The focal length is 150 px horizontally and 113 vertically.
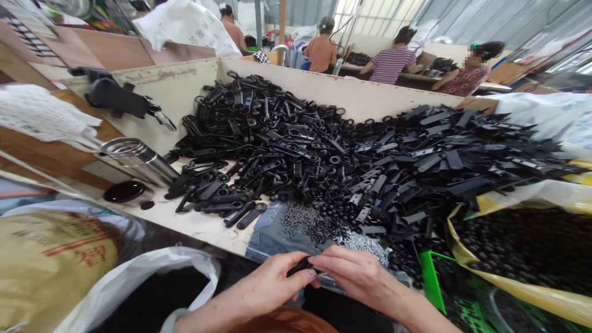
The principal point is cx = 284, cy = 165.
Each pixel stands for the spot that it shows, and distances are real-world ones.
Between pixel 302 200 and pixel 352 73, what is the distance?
11.054ft

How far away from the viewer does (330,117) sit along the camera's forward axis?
50.3cm

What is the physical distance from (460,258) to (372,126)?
0.48m

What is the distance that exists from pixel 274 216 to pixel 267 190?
0.298ft

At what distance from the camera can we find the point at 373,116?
0.49 metres

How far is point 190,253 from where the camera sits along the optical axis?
0.35 metres

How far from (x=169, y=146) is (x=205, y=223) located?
0.34 metres

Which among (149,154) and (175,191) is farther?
(175,191)

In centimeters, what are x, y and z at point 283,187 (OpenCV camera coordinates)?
(-0.4, 8.9, 43.8)

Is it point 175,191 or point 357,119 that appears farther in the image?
point 357,119

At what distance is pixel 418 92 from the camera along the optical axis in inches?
15.91

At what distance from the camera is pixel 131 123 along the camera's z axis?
347 millimetres

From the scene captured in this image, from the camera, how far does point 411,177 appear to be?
1.279ft

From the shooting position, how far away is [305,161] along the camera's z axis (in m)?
0.39

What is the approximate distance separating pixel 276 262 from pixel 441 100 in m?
0.64

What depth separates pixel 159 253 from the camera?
33.1cm

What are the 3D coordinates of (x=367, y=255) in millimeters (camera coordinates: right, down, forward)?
(125, 179, 219)

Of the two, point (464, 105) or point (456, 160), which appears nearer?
point (456, 160)

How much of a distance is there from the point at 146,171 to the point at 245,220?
0.910 ft

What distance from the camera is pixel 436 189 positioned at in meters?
0.35

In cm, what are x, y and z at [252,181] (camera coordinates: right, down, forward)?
(-9.4, 6.2, 42.5)
